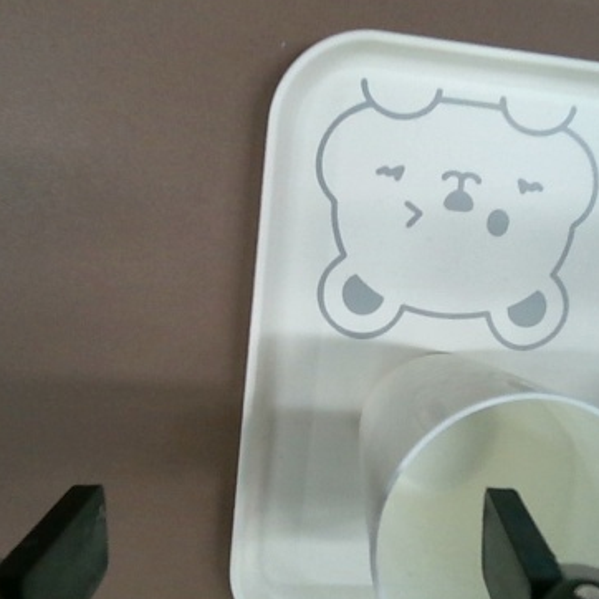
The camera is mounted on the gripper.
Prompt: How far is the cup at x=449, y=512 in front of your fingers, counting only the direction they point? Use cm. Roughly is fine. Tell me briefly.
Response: Close to 7 cm.

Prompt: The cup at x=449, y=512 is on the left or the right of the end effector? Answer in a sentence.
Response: I'm going with right.

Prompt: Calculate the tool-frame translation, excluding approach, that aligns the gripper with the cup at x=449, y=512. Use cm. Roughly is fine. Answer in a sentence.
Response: Shift 5 cm to the right and 3 cm down.

